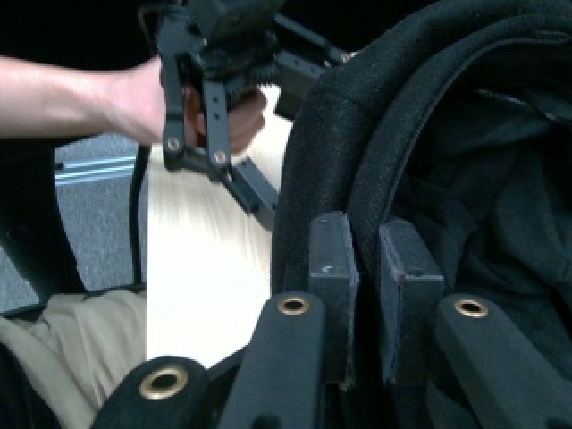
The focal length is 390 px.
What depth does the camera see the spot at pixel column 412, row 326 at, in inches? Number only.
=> 2.9
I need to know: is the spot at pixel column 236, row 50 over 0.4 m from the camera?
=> No
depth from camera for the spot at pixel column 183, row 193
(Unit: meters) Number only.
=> 0.359
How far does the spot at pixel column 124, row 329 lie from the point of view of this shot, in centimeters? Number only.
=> 37.9
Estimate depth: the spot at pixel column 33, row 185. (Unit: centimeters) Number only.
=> 41.3
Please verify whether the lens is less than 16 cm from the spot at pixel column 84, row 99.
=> No
